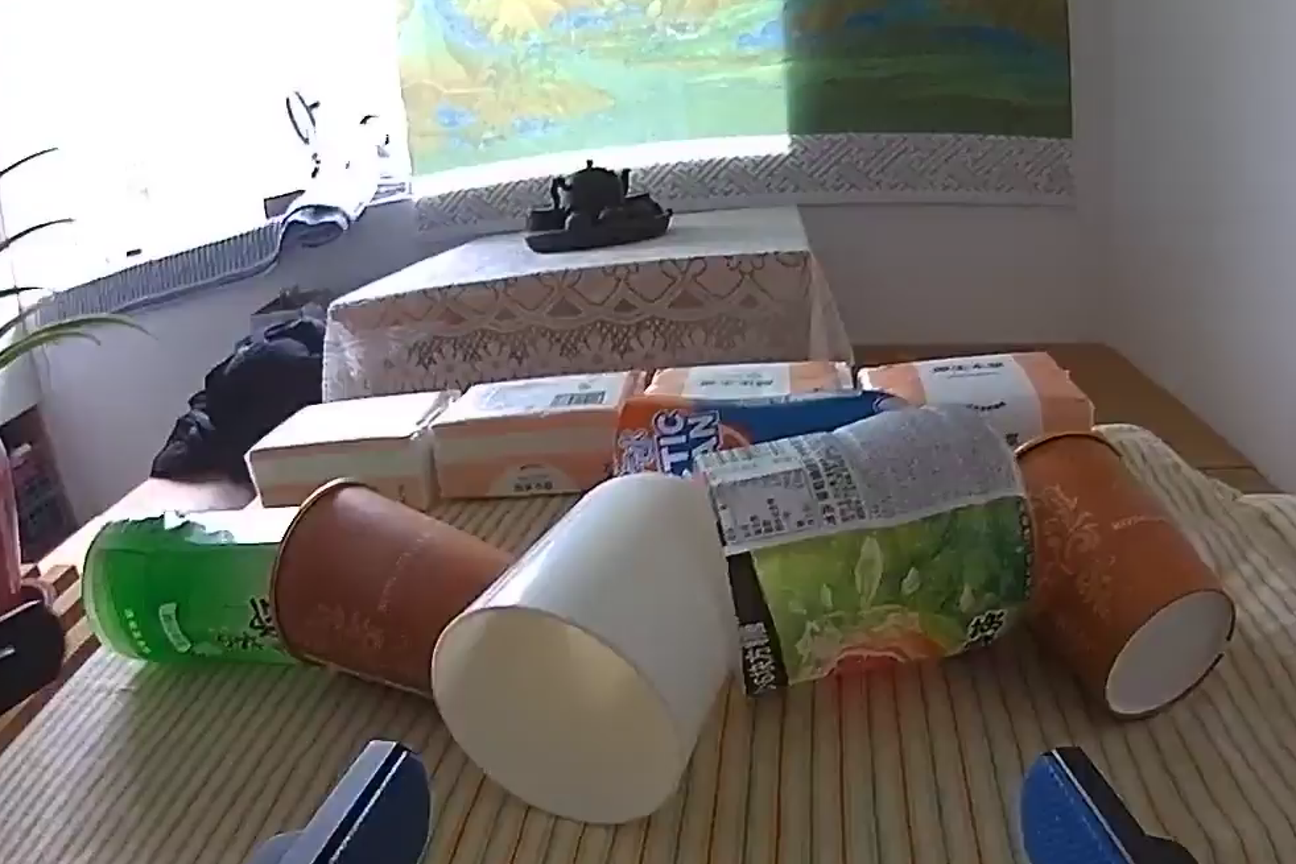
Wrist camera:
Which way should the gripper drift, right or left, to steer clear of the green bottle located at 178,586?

Right

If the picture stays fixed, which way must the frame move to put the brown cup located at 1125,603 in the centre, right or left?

Right

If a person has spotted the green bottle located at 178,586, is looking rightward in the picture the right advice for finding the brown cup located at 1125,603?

Yes

